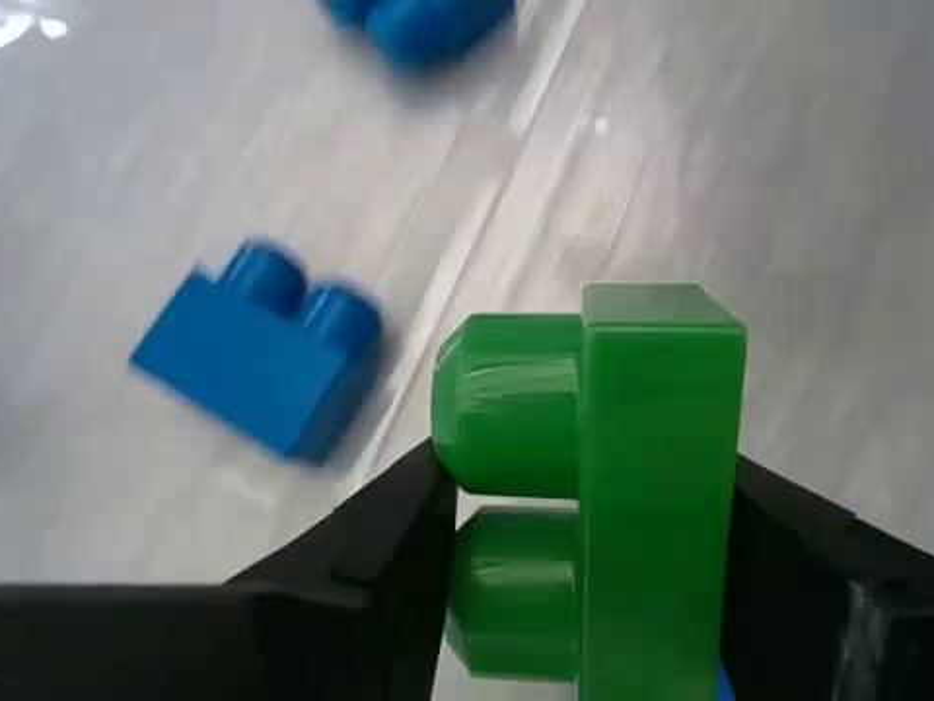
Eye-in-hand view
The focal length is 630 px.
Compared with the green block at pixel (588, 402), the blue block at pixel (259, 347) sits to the left in the photo.
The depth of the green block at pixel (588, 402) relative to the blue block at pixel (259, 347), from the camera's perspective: closer.
